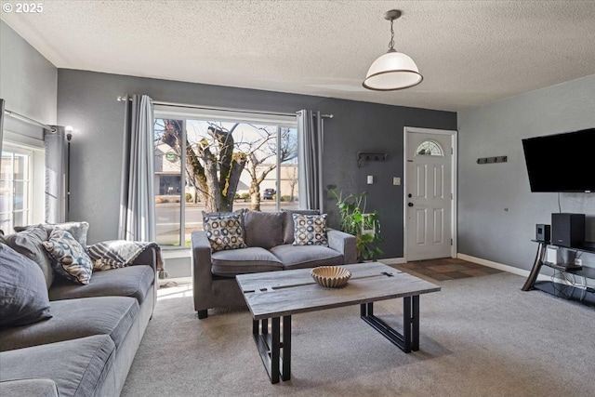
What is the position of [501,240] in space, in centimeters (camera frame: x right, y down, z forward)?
(290, 59, 437)

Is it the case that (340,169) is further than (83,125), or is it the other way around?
(340,169)

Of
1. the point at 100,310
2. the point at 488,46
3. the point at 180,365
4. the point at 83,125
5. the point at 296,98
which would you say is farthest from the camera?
the point at 296,98

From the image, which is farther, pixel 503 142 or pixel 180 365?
pixel 503 142

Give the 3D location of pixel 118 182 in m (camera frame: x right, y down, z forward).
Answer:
(-2.01, -0.18, 3.46)

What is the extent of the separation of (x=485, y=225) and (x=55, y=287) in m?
5.11

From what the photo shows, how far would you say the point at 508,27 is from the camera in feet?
7.86

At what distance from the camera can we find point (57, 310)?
5.50 ft

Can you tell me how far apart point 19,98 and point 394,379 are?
360cm

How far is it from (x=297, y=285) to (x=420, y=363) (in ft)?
3.09

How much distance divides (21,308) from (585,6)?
3.81 meters

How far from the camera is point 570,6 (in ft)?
6.92

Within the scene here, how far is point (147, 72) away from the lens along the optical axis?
11.0 ft

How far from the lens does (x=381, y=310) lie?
289 centimetres

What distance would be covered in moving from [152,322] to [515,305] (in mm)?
3428

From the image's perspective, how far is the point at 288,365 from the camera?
1863 mm

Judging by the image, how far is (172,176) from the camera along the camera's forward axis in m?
3.76

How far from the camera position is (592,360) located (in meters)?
2.06

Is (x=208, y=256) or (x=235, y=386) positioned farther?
(x=208, y=256)

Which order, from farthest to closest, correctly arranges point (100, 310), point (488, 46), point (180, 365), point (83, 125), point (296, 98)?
point (296, 98) → point (83, 125) → point (488, 46) → point (180, 365) → point (100, 310)

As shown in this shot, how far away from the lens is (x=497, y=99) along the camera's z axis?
171 inches

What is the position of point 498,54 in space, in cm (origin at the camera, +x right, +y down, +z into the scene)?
(187, -134, 286)

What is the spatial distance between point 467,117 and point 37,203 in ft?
18.8
